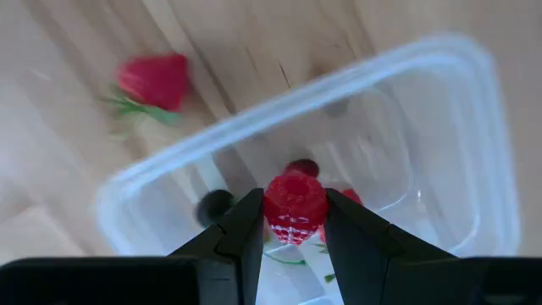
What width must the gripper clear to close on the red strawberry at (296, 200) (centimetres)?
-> 2.2 cm.
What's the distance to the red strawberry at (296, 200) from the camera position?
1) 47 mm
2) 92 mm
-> 2) 92 mm
